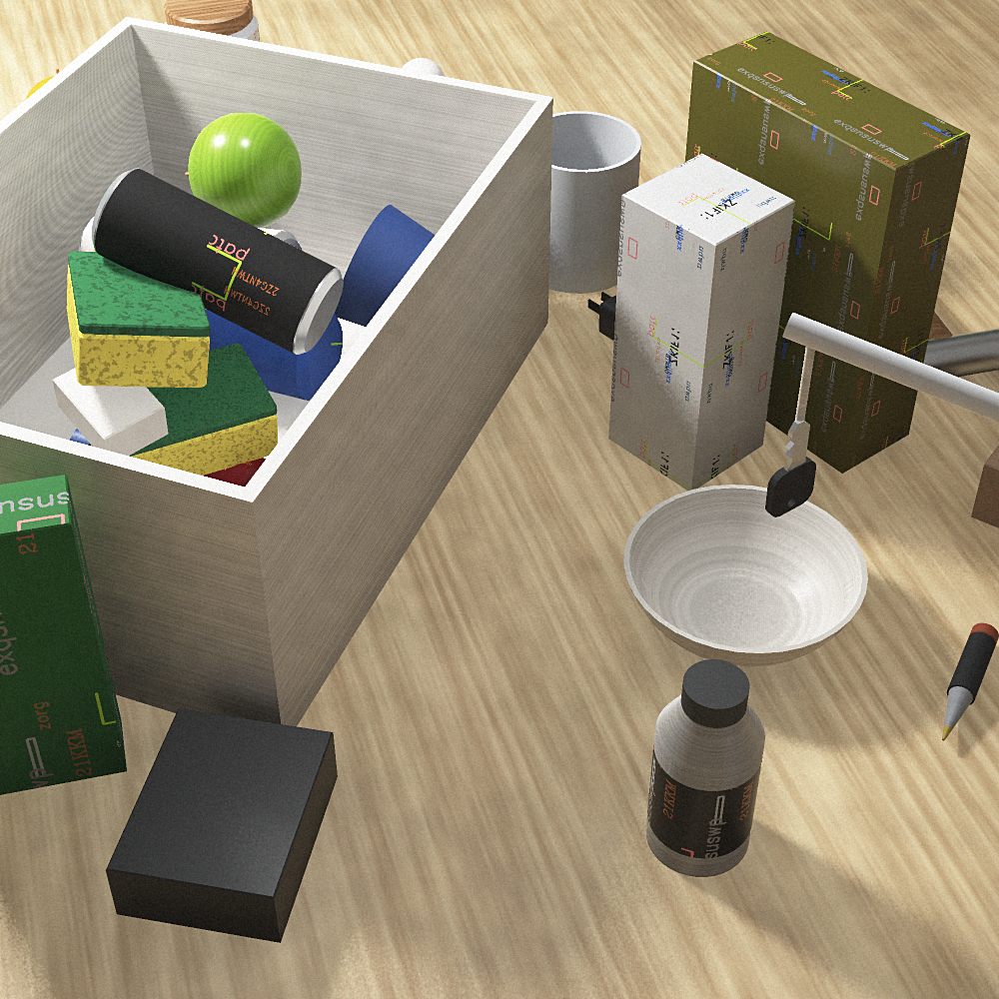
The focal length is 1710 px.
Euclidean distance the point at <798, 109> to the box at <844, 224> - 69 mm
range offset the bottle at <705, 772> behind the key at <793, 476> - 217 mm
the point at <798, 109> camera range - 952 mm
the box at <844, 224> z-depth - 952 mm
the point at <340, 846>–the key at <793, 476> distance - 375 mm
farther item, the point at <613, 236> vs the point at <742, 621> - the point at <613, 236>
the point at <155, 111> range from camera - 1163 mm
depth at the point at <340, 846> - 838 mm
